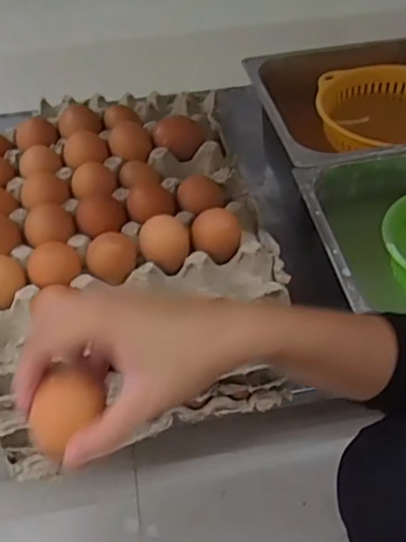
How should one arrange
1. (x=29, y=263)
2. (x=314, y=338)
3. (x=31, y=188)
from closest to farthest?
1. (x=314, y=338)
2. (x=29, y=263)
3. (x=31, y=188)

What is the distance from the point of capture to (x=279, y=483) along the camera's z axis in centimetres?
68.4

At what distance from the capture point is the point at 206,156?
58.1 centimetres

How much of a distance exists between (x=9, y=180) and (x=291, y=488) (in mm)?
479

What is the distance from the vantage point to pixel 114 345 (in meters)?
0.301

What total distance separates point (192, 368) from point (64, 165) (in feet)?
1.125

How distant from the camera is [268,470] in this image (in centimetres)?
69.0

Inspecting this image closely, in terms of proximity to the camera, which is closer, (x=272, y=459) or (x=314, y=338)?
(x=314, y=338)

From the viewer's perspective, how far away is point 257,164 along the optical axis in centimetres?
92.7

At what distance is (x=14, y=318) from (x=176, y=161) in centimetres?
22.7

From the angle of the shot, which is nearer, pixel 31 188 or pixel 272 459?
pixel 31 188

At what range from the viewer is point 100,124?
1.963 ft

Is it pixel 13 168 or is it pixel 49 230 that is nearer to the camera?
pixel 49 230

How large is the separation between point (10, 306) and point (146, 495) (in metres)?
0.318

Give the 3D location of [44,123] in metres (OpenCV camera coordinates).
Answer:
(-0.166, -0.153, 0.607)

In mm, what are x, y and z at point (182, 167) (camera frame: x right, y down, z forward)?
(-21, -105, 585)

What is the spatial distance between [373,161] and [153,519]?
0.489 metres

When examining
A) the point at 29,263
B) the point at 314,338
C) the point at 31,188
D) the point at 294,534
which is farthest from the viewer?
the point at 294,534

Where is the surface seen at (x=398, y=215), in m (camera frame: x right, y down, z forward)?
(0.225, -0.063, 0.651)

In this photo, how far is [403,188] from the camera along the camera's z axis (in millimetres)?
683

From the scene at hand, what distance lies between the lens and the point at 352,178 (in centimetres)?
66.5

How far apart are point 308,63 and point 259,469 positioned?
566 millimetres

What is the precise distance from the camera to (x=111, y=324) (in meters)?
0.302
